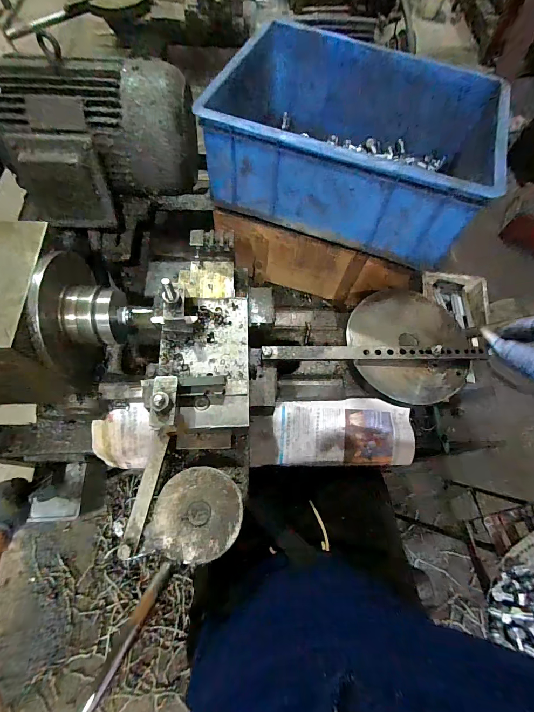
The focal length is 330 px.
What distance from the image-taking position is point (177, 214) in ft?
4.142

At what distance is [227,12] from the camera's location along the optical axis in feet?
2.649

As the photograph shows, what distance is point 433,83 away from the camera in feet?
1.779

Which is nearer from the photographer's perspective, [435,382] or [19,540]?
[435,382]

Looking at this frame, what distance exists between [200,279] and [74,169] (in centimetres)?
23.6

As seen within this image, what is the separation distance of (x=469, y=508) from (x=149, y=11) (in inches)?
69.14

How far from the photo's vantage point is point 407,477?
1219mm

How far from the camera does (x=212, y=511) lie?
0.379 meters

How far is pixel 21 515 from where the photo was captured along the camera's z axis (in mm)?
521

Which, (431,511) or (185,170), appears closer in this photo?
(185,170)

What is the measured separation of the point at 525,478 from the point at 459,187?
129.3cm

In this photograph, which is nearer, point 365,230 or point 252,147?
point 252,147

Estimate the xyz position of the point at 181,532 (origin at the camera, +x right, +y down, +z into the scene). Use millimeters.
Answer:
(-95, 197, 371)

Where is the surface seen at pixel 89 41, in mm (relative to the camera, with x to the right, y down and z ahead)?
(-556, -984, 1040)

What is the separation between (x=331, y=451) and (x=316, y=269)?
13.00 inches

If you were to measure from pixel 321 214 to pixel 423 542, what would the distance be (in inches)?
46.54

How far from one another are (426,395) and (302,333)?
0.206m

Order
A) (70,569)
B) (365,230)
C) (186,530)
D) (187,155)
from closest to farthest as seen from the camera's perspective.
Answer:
(186,530)
(365,230)
(187,155)
(70,569)

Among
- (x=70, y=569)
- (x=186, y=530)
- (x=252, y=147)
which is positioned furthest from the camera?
(x=70, y=569)

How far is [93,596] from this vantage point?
3.477 feet

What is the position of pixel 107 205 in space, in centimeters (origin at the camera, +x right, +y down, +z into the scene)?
(-25.9, -24.5, 54.0)

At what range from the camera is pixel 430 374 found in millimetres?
494

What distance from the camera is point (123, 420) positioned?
0.556 metres
